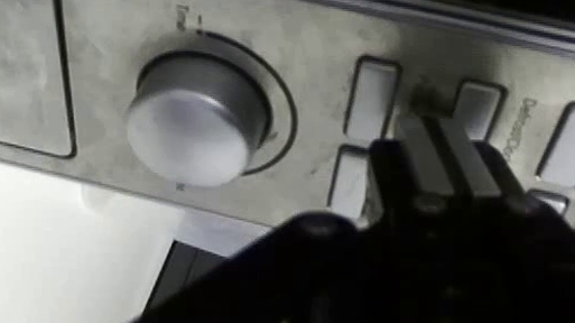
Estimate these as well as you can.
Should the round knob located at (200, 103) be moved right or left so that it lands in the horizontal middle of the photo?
right
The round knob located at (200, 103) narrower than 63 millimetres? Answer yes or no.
yes
